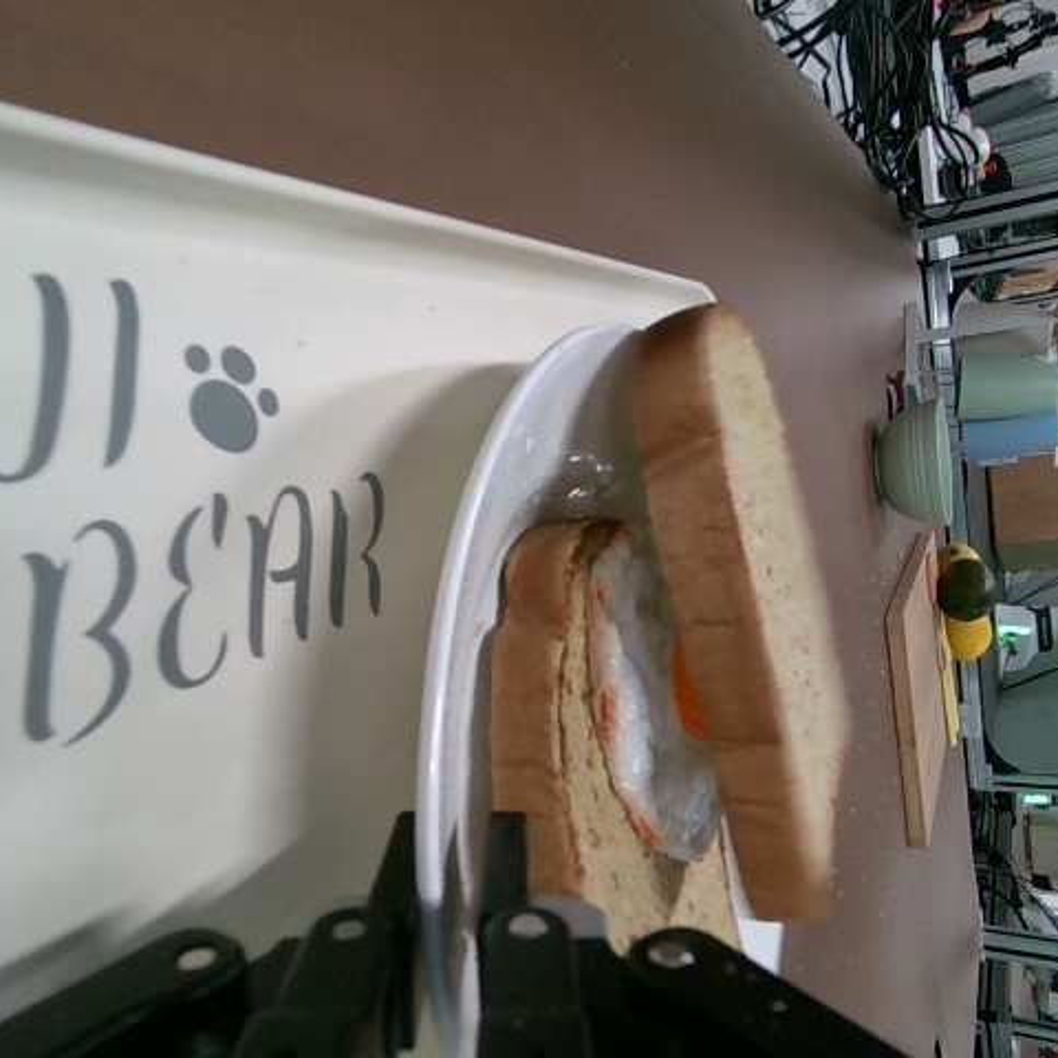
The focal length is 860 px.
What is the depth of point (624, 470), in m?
0.204
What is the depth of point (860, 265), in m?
0.808
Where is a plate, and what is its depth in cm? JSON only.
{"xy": [560, 457], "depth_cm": 20.3}
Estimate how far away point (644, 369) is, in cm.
19.1
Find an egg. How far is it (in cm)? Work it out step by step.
Location: (657, 765)
Opposite edges: (603, 554), (686, 858)
Size in pixels = √((686 - 603)² + (858 - 554)²) = 315 px
Physical size ≈ 7.4 cm
Distance = focal length · physical size / size in pixels = 860 · 7.4 / 315 = 20.2 cm
